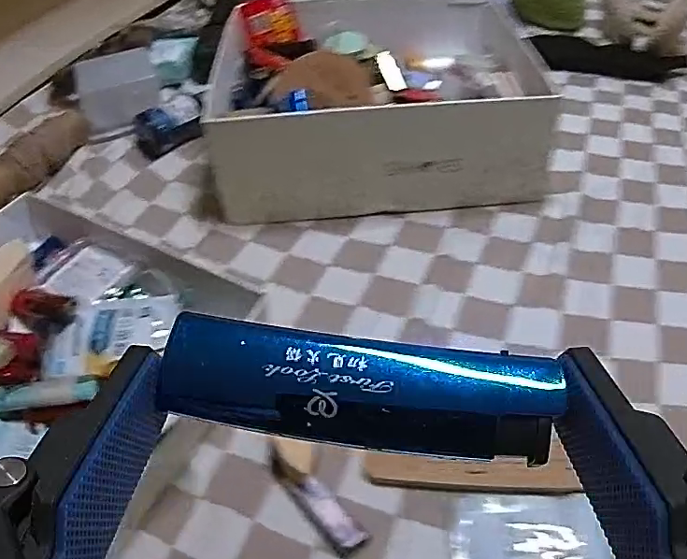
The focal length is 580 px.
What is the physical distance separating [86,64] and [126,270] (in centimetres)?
32.8

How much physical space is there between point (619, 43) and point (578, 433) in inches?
32.04

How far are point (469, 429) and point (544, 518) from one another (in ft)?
0.791

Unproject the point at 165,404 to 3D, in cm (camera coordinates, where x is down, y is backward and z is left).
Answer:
(2.5, -10.9, 3.5)

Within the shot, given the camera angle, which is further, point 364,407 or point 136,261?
point 136,261

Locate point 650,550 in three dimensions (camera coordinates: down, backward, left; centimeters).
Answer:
(4.0, -6.7, -4.2)

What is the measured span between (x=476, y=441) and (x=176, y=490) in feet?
0.931

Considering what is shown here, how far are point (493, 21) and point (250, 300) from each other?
0.445 meters

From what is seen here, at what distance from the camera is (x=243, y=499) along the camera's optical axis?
13.17 inches

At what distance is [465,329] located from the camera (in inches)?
16.64

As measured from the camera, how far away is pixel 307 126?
17.88 inches

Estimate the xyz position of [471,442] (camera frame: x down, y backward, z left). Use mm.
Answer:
(32, -105, -24)

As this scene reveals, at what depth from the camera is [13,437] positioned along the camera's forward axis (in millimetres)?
309

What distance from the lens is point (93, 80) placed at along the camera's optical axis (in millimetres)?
578

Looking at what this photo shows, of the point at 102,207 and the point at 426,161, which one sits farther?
the point at 102,207

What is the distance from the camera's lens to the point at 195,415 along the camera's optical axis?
11.0 cm

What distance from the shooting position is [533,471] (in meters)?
0.326

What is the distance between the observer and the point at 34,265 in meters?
0.456

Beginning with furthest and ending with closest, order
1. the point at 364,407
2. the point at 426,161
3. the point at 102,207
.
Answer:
the point at 102,207, the point at 426,161, the point at 364,407

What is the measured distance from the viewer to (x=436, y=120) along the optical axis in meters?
0.456

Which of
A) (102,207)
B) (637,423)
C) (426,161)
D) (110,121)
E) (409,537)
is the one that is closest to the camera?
(637,423)

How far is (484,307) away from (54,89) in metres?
0.610

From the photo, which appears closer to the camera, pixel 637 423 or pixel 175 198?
pixel 637 423
